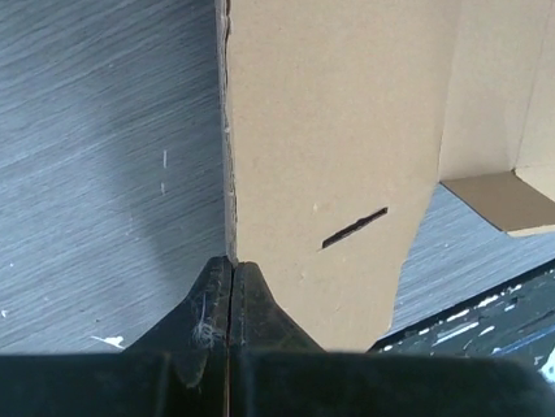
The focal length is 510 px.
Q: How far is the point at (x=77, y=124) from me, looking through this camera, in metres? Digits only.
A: 0.259
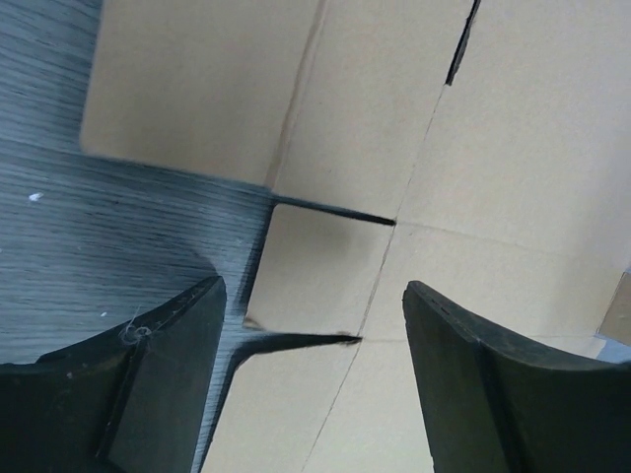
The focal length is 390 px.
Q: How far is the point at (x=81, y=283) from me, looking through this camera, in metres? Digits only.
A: 0.124
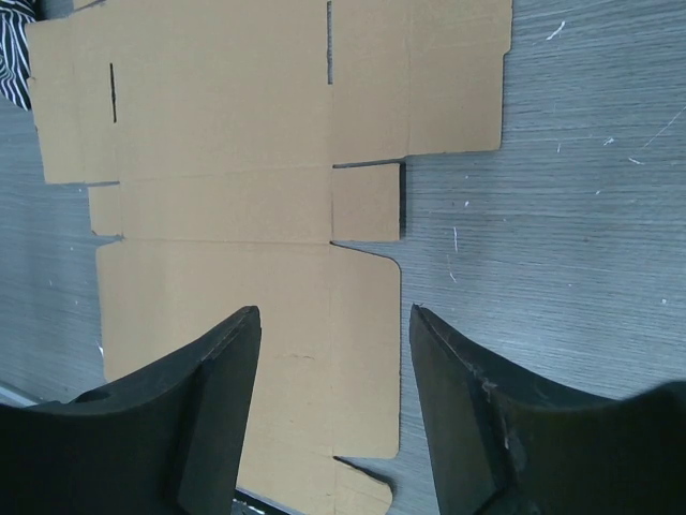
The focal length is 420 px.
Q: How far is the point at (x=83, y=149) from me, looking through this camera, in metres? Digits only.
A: 0.469
